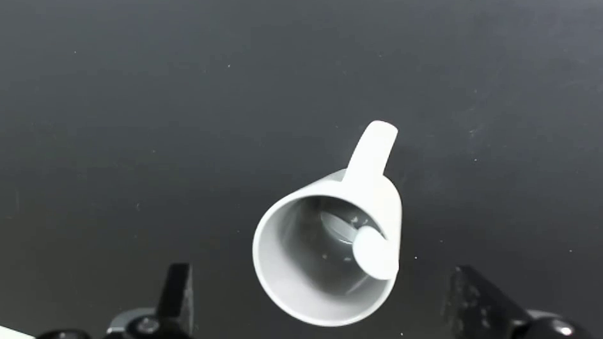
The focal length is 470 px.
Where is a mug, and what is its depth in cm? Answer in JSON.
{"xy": [328, 231], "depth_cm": 38.6}
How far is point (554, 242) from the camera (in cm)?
33.6
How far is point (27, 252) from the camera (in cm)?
56.4
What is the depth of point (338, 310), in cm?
28.8
